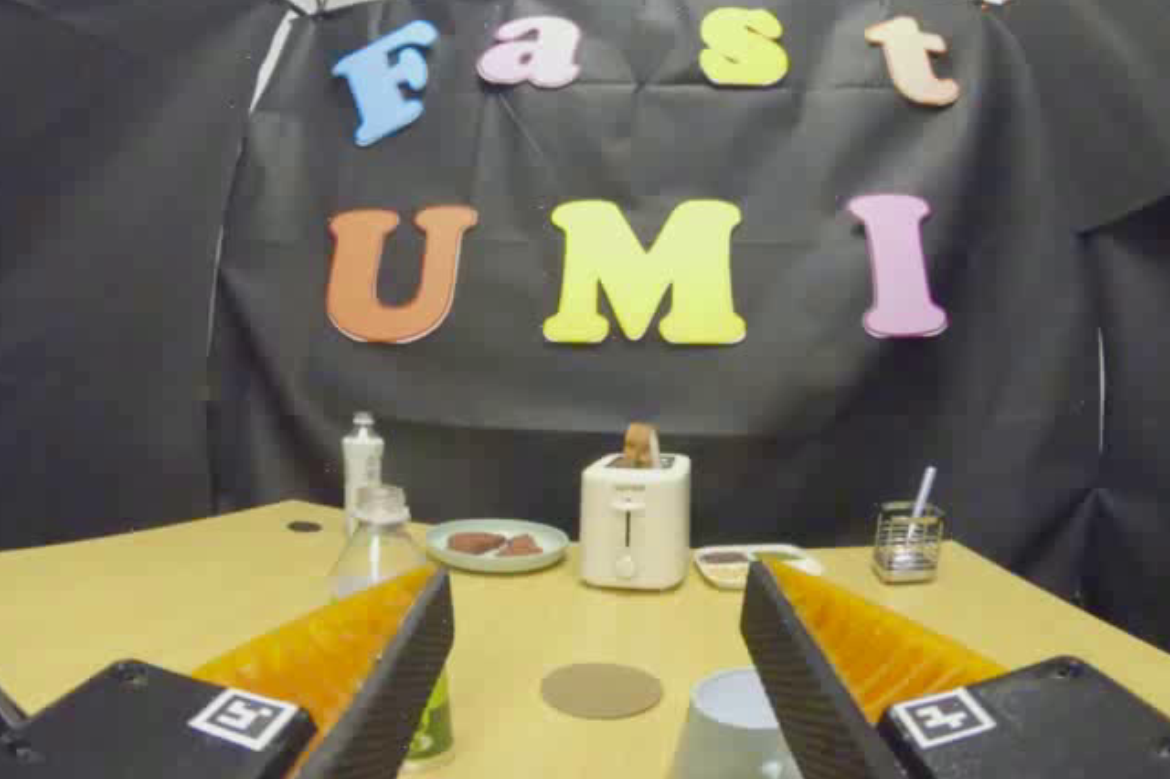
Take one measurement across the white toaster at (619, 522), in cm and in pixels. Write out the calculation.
True span ≈ 12.9 cm
Edges: (580, 522), (688, 522)
Span in pixels = 688 - 580 = 108 px
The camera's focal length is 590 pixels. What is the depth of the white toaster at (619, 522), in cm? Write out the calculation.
Depth = focal length * true span / span in pixels = 590 * 12.9 / 108 = 70.5 cm
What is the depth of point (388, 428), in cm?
102.3
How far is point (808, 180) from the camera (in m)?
0.999
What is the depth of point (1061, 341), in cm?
84.4
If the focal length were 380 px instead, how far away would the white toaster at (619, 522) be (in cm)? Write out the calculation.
Depth = focal length * true span / span in pixels = 380 * 12.9 / 108 = 45.4 cm
